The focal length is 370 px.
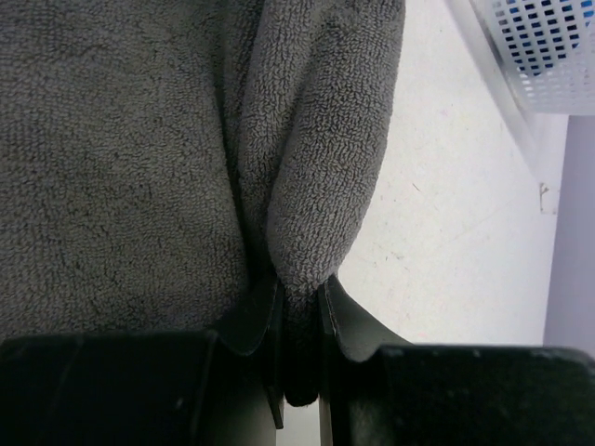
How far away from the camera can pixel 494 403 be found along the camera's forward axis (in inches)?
1.19

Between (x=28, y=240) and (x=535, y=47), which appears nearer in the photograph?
(x=28, y=240)

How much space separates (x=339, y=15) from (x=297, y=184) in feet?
0.219

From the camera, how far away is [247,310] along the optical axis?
0.310 feet

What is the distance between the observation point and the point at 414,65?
28.4 cm

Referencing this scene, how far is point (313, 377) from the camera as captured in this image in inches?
4.66

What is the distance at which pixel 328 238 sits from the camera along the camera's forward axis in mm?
124

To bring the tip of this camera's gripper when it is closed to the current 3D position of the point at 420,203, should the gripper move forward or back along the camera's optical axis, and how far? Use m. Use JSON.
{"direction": "forward", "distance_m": 0.142}

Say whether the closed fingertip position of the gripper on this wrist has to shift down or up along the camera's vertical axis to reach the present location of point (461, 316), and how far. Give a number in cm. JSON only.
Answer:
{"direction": "down", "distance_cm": 6.4}

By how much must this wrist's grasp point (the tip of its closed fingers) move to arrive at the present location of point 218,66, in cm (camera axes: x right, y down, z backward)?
(-3.5, -8.5, -0.1)

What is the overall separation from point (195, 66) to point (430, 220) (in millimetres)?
223

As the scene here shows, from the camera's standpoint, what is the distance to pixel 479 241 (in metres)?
0.368

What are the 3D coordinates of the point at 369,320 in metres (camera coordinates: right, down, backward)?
(0.016, 0.022, -0.090)

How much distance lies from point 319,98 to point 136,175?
0.070m

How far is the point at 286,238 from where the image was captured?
124mm

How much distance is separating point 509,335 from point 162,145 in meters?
0.447

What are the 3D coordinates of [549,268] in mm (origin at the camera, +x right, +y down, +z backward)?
(371, 59, -549)

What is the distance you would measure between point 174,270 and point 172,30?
9.3 cm

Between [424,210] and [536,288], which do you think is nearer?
[424,210]

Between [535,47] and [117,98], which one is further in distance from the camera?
[535,47]

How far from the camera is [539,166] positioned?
1.692 ft

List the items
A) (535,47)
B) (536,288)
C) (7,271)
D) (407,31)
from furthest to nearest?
(536,288) > (535,47) > (407,31) > (7,271)

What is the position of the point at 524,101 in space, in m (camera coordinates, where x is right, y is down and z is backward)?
(0.266, -0.154, -0.438)

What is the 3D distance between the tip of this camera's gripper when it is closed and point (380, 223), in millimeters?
119

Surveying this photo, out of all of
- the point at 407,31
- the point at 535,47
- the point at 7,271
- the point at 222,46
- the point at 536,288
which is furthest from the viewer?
the point at 536,288

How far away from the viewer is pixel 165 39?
13.9 cm

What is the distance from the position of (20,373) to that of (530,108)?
0.535m
